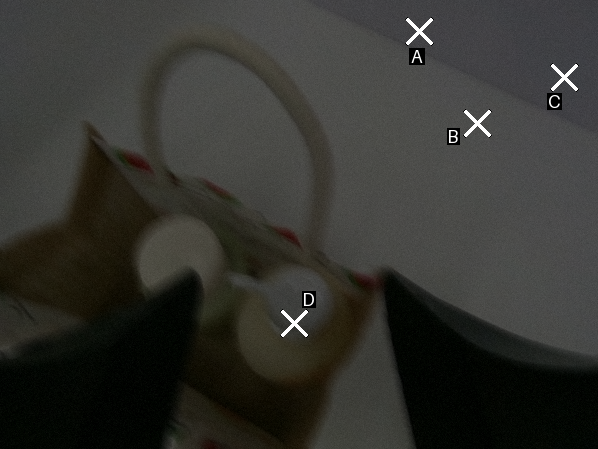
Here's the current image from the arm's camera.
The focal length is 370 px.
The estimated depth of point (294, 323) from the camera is 0.164m.
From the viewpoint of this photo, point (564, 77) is 0.409m away.
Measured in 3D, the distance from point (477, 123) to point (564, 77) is 0.099m.
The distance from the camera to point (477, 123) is 0.442m.
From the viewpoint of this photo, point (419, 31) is 0.454m away.
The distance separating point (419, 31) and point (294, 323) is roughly 0.436m.
